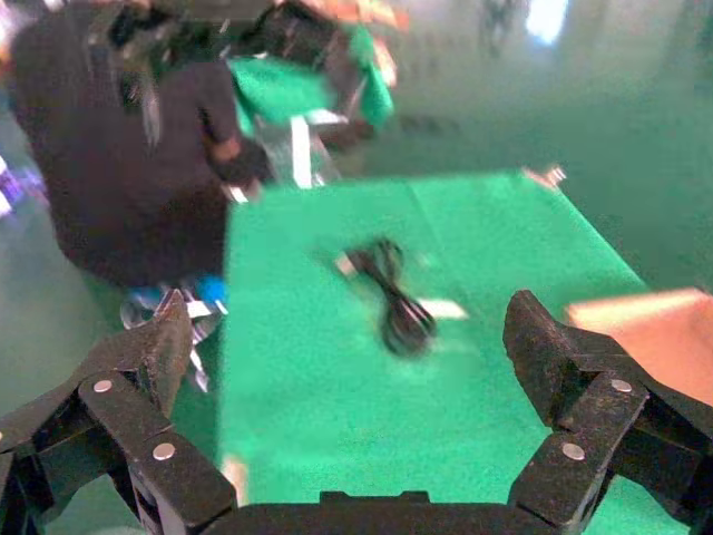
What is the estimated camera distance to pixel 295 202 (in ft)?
2.808

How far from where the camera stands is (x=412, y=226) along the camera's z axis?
2.650 feet

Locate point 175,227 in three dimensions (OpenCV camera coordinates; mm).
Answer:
(-375, -82, 976)

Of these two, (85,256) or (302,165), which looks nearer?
(85,256)

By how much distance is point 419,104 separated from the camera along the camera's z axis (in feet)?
9.582

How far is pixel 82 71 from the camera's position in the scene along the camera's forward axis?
769 millimetres

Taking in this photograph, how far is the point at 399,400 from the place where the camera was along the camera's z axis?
0.551 metres

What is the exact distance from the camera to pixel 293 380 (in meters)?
0.564

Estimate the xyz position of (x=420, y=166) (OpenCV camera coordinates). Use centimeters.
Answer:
(30.3, -48.7, 239.4)

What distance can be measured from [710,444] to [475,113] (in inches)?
116.31

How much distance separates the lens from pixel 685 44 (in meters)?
3.723

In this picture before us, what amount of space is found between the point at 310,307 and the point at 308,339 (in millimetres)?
58

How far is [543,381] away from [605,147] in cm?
276.8

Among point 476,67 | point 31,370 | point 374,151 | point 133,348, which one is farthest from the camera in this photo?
point 476,67

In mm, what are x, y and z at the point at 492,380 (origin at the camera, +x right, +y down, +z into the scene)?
(157, 132, 578)

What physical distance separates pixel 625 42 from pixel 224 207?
12.509 feet

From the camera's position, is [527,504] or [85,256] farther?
[85,256]

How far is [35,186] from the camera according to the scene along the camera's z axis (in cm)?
221.6

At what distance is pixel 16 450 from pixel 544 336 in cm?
11.7

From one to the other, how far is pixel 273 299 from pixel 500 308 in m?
0.308

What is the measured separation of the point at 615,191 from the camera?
224.9cm

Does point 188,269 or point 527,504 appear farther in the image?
point 188,269

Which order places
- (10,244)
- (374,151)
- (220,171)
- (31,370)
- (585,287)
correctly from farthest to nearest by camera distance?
(374,151)
(10,244)
(31,370)
(220,171)
(585,287)
